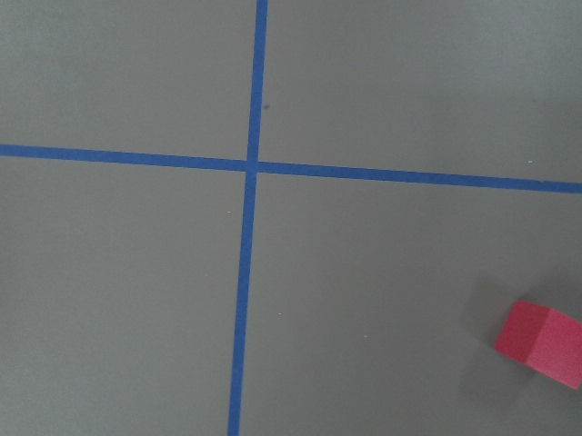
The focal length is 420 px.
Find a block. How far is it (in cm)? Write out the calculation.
Position in the image: (540, 336)
Opposite edges: (535, 369), (562, 313)
Size in the image = √((562 - 535)² + (369 - 313)²) = 62 px
Physical size ≈ 5.2 cm
Distance = focal length × physical size / size in the image = 420 × 5.2 / 62 = 35.2 cm
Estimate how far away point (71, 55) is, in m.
0.379
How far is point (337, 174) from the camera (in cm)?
39.1
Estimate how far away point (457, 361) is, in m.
0.392
